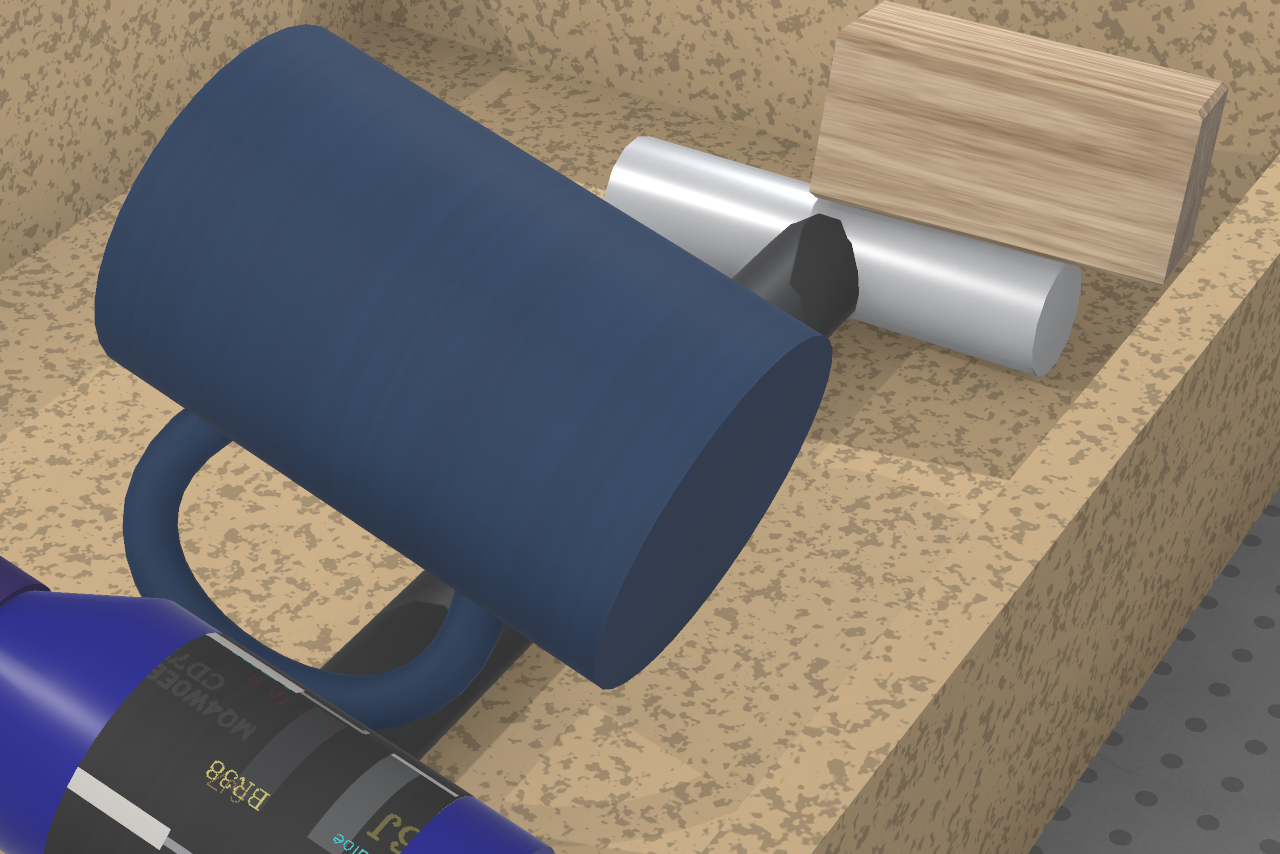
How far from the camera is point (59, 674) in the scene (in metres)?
0.427

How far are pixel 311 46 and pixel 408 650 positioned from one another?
11.0 centimetres

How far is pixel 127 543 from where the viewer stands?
0.486 metres

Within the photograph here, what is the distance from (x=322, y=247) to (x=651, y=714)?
0.122m

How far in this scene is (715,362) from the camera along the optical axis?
17.42 inches

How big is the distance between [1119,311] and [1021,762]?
0.630 feet

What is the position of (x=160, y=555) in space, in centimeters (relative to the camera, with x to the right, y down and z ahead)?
(-8.5, 2.3, 48.3)

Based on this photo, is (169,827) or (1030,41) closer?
(169,827)

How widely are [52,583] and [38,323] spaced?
0.098 meters

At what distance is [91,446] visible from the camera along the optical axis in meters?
0.591

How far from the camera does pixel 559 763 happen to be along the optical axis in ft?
1.672

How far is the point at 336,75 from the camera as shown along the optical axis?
1.545 feet

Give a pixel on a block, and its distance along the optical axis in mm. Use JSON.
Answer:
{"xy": [1017, 140], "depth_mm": 598}

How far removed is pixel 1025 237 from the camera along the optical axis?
1.985 ft

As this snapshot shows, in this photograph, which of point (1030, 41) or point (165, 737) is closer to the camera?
point (165, 737)

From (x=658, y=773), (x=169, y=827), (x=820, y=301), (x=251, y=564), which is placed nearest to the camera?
(x=169, y=827)

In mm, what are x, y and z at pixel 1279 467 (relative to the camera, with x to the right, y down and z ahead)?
(136, 9, 581)

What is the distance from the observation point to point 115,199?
67.6 centimetres
